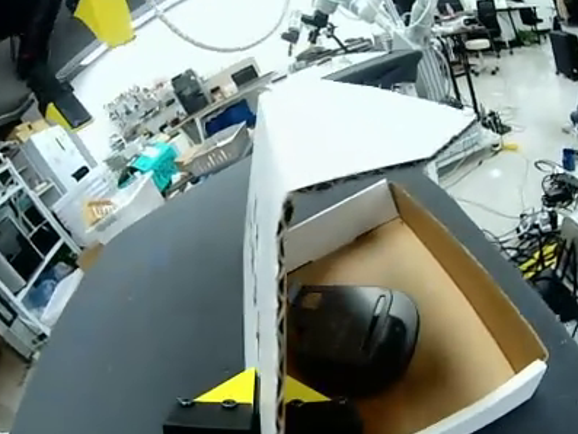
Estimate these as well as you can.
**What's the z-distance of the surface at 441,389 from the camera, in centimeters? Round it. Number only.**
13

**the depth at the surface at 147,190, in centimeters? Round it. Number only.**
132

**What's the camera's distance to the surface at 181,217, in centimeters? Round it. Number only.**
55

